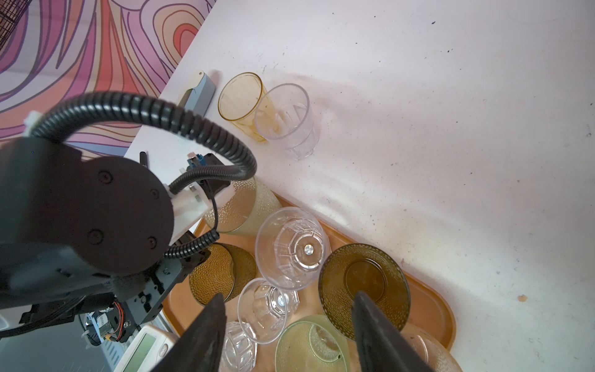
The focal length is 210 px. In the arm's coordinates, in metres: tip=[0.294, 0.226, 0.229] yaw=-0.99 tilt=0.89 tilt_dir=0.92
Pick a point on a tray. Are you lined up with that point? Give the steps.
Tray: at (430, 315)
Going straight down, the gripper lands at: (330, 285)
Offset right in the picture: about 0.094 m
Offset up in the picture: about -0.033 m
Picture right, in the arm's axes = (cos(yaw), sin(yaw)) = (cos(-0.99), sin(-0.99)) = (0.549, -0.836)
Picture up, in the arm's axes = (-sin(yaw), cos(yaw)) = (0.836, 0.549)
Move = offset right * picture right + offset up * picture up = 0.094 * (0.549, -0.836) + (-0.033) * (0.836, 0.549) = (0.024, -0.097) m
New position = tip + move = (0.294, 0.226) + (0.024, -0.097) = (0.318, 0.129) m
Length of the move = sqrt(0.024^2 + (-0.097)^2) = 0.100 m
Lined up (within 0.02 m)? 0.100 >= 0.02, so no
